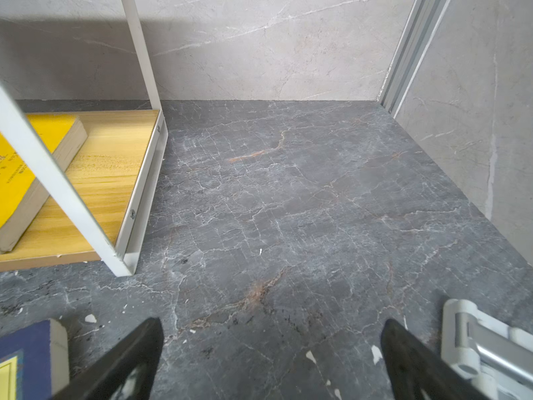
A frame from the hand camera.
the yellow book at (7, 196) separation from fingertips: 21.2 centimeters
